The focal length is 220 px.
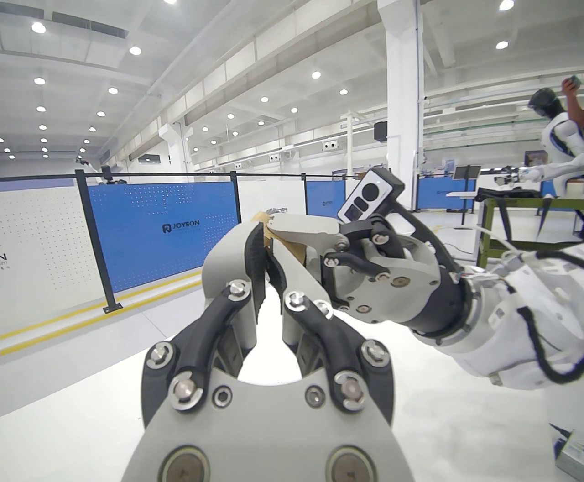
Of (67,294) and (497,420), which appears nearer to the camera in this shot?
(497,420)

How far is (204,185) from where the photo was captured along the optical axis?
7.750ft

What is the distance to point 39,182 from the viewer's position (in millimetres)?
1417

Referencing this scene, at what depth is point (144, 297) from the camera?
1.974 metres

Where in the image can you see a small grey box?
[568, 452]

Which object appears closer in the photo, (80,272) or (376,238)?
(376,238)

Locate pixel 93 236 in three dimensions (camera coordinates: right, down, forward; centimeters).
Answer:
(-145.5, -6.0, 168.0)

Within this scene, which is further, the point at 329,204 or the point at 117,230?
the point at 329,204

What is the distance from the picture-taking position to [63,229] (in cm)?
153.9

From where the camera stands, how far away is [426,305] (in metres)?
0.181

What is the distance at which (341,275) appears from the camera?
0.612 ft

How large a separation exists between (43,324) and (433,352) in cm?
237.2

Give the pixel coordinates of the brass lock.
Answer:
(261,215)

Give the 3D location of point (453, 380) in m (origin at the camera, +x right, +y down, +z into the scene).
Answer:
(0.275, 0.212, 0.317)

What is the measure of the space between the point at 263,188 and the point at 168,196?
52.38 inches

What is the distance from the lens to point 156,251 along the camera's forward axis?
6.751 feet

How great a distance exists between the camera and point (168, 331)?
1501 mm

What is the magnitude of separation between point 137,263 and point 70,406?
1897mm

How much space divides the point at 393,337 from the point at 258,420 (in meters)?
0.457
